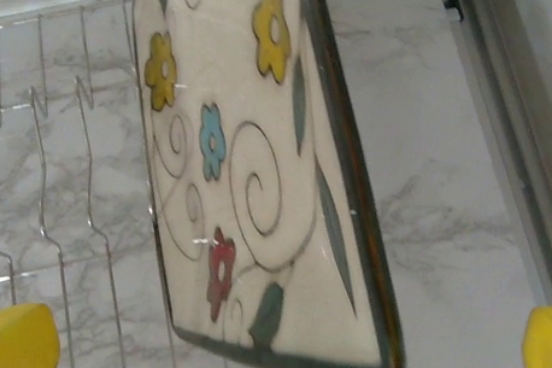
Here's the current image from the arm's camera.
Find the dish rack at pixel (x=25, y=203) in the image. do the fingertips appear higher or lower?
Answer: Lower.
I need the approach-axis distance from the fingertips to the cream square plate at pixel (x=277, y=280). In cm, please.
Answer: 5.2 centimeters.
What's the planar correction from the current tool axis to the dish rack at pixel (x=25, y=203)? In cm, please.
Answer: Left by 18.2 centimeters, down by 9.9 centimeters.
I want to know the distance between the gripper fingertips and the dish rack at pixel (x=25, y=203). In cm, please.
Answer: 29.2 centimeters.
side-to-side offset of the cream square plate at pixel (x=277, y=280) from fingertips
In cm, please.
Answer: Left by 0.4 centimeters.
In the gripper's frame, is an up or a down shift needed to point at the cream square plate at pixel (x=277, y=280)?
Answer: Down.
